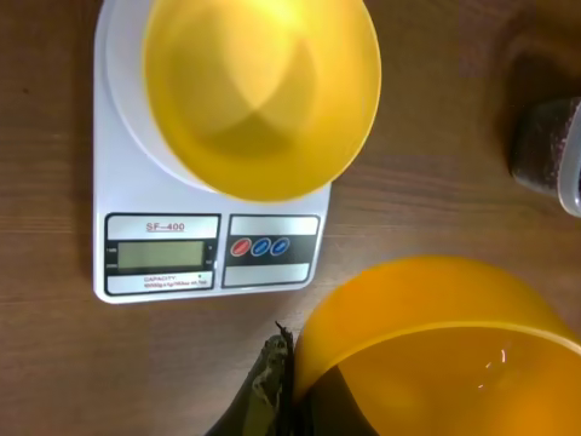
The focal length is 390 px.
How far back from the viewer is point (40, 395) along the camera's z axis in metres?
0.26

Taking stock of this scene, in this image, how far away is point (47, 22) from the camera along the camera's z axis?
215 mm

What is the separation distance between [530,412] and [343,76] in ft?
0.62

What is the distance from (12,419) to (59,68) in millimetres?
222

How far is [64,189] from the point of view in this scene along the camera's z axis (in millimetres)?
237

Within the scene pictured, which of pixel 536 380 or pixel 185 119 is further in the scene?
pixel 185 119

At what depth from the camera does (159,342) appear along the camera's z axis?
28.5 centimetres

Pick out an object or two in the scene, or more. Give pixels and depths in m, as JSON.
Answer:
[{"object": "empty bowl", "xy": [263, 90], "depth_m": 0.228}, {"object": "scale", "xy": [122, 182], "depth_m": 0.227}]

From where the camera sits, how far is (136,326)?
0.901 ft

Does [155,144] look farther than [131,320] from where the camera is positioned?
No

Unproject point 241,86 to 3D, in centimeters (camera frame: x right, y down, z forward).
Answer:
(-2.7, -7.4, 22.3)

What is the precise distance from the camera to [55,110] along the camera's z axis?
226 millimetres

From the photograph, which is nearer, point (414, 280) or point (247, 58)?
point (414, 280)

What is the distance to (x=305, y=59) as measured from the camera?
23.1cm

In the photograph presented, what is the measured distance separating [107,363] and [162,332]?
41 millimetres

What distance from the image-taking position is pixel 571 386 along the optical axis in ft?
0.23

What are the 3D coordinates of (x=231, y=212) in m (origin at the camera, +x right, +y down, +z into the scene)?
(-0.038, -0.004, 0.259)

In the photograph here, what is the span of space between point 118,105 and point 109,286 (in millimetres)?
110
